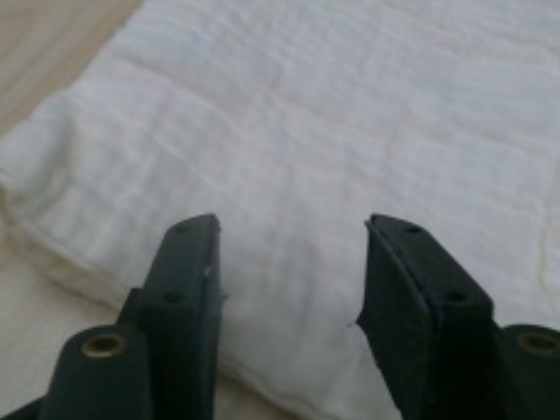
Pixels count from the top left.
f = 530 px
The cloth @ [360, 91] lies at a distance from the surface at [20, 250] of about 10.3 cm.
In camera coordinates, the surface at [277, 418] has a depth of 11.2 cm.
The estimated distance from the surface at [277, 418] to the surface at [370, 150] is 7.6 cm.
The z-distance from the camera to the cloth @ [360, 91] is 15.9 cm.
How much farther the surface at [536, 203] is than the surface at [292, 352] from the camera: 4.2 cm.
